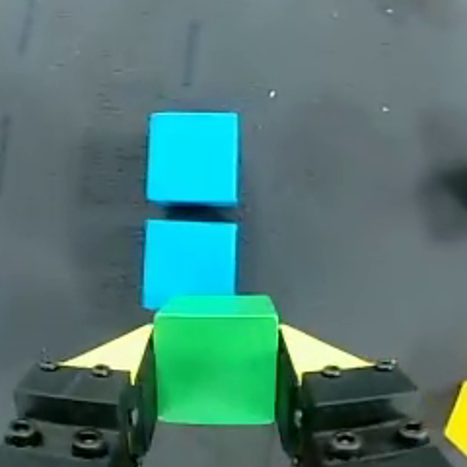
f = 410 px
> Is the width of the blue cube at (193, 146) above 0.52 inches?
Yes.
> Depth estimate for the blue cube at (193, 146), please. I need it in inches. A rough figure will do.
Approximately 5 inches.
